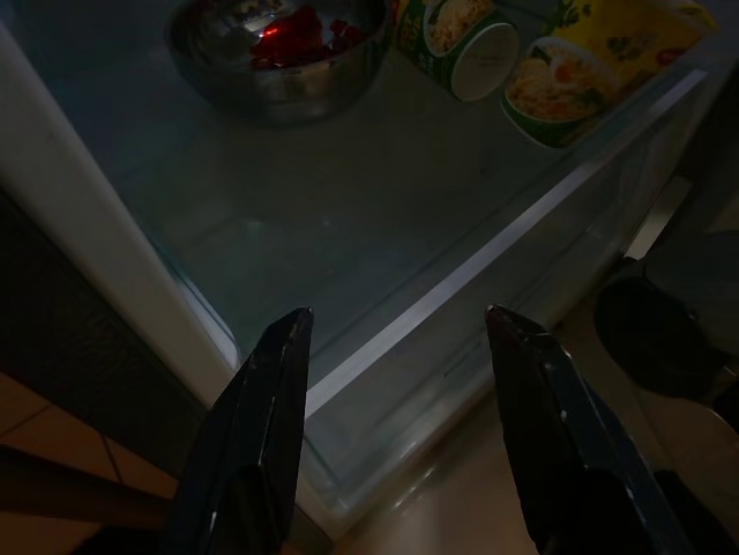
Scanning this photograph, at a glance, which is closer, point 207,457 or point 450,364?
point 207,457

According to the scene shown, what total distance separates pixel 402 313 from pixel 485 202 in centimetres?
10.8

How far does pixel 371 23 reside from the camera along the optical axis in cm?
36.2

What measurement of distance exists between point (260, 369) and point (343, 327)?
20.6cm

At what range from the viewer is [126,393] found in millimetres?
136

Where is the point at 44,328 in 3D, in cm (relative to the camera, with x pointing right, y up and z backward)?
(-7.4, -1.3, -10.5)

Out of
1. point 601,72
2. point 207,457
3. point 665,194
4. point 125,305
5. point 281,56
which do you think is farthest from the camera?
point 665,194

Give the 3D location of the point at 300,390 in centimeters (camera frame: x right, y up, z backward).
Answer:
(-1.5, -2.4, -9.6)

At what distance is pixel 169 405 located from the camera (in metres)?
0.151

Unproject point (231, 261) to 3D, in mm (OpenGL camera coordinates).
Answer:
(-96, 7, -316)

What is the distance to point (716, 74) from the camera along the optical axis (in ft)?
1.285

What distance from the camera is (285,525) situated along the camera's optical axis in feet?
0.257

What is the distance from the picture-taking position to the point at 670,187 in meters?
0.501

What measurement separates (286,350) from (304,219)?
254 millimetres

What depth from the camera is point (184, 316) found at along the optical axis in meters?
0.133

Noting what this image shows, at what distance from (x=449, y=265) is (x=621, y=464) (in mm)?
245

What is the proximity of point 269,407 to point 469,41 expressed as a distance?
32.2cm

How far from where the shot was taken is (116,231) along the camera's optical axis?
10.1cm

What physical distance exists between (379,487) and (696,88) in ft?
1.473

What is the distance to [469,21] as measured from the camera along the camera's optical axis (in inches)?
12.84

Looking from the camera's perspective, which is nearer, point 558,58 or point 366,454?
point 558,58

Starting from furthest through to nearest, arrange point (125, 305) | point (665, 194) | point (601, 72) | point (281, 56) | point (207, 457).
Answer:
point (665, 194), point (281, 56), point (601, 72), point (125, 305), point (207, 457)
